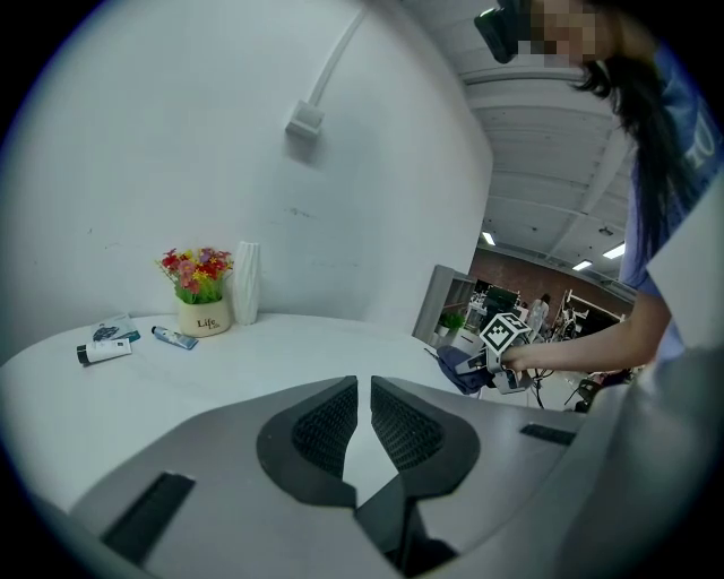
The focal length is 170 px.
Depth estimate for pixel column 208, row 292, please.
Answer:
293 mm
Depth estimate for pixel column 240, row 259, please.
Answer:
344 mm
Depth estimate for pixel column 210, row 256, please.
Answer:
294 mm
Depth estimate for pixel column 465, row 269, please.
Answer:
1640 mm
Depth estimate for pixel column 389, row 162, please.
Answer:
597 mm
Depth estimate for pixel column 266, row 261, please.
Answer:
452 mm
